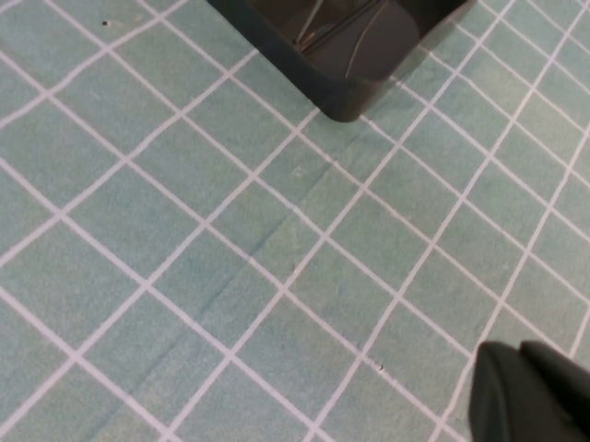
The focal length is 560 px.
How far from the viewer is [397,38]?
0.370 m

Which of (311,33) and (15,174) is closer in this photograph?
(15,174)

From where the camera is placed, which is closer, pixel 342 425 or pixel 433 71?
pixel 342 425

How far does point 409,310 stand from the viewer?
0.947ft

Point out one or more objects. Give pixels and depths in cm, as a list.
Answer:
- rack (349, 55): 34.9 cm

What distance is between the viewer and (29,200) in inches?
9.57

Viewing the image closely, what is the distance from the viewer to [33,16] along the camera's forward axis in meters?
0.279

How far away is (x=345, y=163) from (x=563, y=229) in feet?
0.489

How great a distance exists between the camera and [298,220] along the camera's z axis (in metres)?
0.286

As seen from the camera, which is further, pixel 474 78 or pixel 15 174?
pixel 474 78

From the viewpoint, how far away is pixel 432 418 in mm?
269

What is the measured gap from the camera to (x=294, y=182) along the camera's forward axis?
0.295 metres

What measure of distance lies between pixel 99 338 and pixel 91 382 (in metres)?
0.018

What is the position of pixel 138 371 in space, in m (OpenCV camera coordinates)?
(-0.063, 0.057, 0.231)

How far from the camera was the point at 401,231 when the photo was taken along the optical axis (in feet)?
1.007

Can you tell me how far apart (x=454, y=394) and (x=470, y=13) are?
0.275 meters

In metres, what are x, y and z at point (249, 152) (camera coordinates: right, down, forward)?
(-0.023, -0.043, 0.292)

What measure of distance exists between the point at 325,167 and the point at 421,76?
0.107 m
